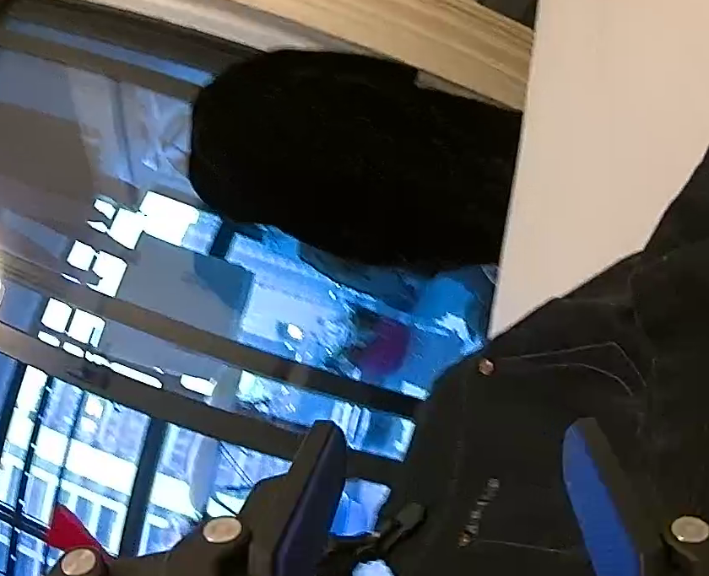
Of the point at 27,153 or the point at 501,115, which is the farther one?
the point at 27,153

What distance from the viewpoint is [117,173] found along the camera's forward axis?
1925mm

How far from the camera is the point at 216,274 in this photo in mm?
2142

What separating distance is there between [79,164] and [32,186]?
21.8 cm

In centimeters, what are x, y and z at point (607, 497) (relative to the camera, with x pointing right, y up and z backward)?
(4.5, -3.9, -8.2)

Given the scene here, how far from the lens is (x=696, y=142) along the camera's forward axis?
242 millimetres

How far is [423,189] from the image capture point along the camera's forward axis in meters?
1.120

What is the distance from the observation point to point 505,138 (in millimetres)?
1262

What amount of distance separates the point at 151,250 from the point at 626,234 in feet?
6.707

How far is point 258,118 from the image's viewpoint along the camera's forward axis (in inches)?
48.11

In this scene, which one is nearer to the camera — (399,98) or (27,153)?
(399,98)

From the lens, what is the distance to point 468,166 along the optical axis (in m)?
1.111

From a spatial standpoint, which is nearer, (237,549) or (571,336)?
(237,549)

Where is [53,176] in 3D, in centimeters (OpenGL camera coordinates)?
(-121.0, 42.8, -177.0)

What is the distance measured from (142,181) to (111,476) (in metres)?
1.521

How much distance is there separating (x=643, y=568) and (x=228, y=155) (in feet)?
4.139

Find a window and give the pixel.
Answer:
(29,343)

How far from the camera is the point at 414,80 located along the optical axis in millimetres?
1288
